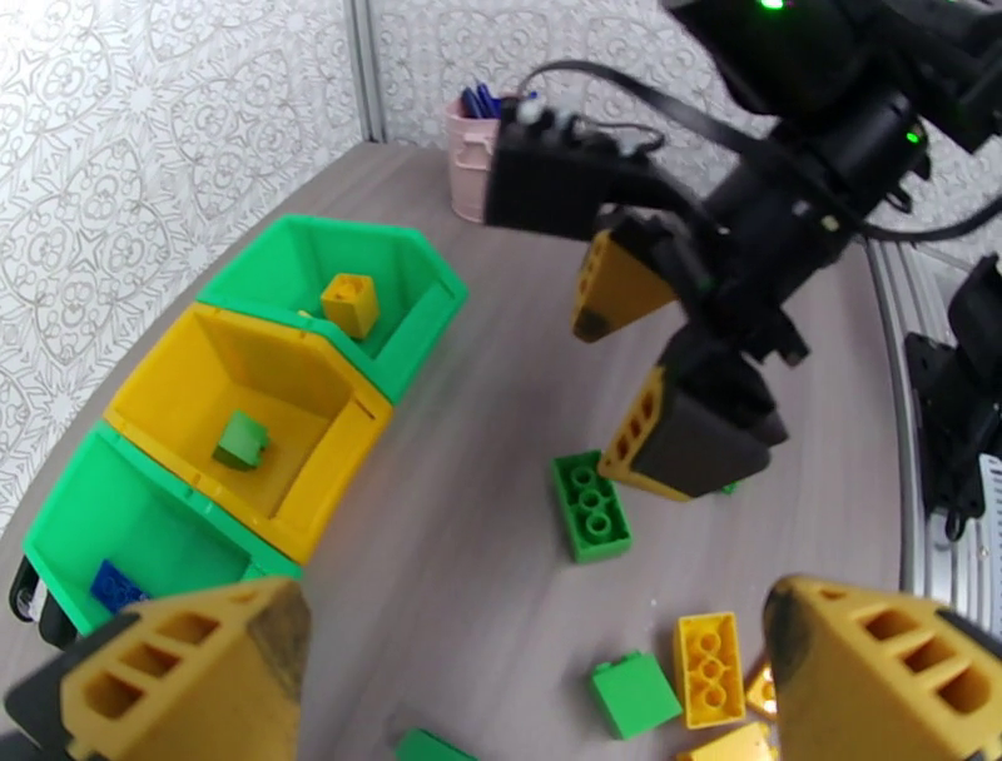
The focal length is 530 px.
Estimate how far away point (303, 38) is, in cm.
53.6
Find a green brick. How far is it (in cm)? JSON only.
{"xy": [593, 513], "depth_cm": 28.9}
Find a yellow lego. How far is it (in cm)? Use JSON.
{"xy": [708, 658], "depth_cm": 22.8}
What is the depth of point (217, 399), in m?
0.37
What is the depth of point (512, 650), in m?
0.25
